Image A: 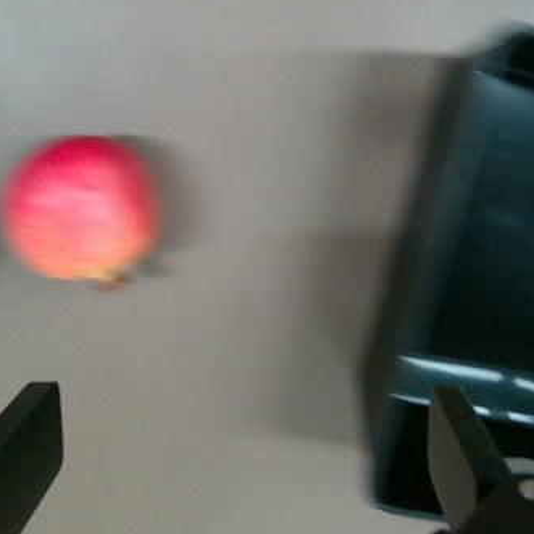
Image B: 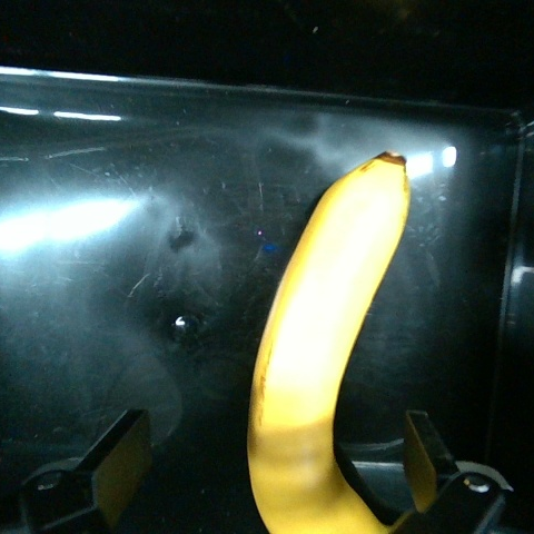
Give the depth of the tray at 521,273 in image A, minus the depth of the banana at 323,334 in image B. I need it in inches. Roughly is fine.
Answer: 9 inches
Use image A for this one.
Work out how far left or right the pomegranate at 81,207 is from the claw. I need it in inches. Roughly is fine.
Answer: left: 4 inches
